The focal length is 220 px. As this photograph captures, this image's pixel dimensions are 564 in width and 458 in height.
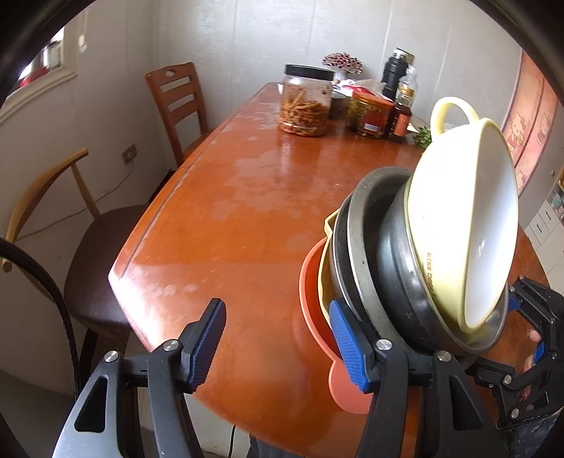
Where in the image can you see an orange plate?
[313,302]

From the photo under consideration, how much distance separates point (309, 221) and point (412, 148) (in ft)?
1.447

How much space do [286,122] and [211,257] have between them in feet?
1.033

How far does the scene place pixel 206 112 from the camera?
1071mm

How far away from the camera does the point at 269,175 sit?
0.270 m

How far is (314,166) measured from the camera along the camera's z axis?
298 millimetres

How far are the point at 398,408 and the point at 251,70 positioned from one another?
1310 millimetres

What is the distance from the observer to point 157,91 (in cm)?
63.1

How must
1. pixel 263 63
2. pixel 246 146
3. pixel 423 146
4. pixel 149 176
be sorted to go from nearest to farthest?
pixel 246 146, pixel 423 146, pixel 263 63, pixel 149 176

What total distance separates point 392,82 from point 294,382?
92.3 centimetres

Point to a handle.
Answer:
(436, 120)

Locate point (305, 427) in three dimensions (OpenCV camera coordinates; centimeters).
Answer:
(1.7, 11.7, 10.2)

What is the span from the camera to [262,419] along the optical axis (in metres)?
0.104

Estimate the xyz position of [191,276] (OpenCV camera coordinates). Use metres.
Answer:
(-0.073, 0.025, 0.168)

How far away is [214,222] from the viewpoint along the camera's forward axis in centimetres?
20.9

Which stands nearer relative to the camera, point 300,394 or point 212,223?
point 300,394

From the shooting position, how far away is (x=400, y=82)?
0.478m

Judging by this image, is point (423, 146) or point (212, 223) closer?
point (212, 223)

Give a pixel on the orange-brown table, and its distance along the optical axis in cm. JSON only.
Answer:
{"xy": [229, 218], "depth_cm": 21.3}

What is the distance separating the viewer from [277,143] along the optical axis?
1.119ft
